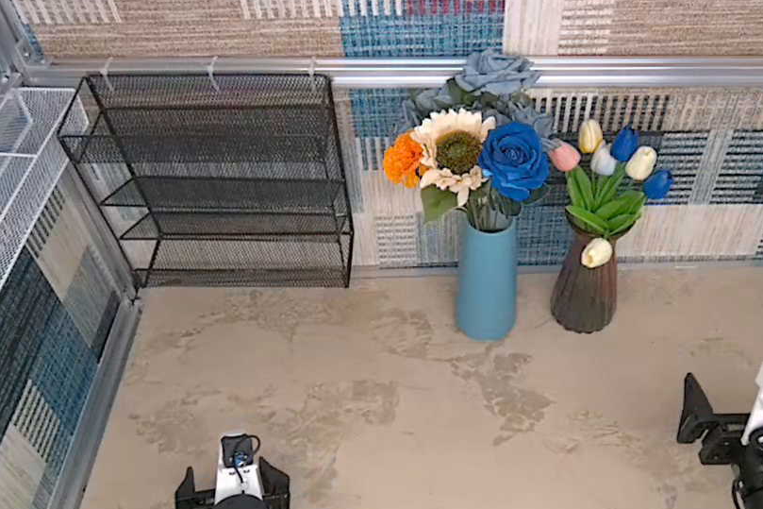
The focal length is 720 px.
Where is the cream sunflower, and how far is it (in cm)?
(453, 151), 78.0 cm
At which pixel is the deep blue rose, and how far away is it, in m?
(518, 158), 0.706 m
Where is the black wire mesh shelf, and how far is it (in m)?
(220, 181), 1.130 m
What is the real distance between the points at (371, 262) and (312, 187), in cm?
18.3
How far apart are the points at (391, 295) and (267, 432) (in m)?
0.324
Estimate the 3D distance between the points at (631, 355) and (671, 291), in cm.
16.2
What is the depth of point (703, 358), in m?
1.125
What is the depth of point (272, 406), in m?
1.063
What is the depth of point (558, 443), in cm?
102.6
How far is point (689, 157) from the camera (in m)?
1.127
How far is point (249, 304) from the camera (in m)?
1.199
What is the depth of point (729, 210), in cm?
121.0
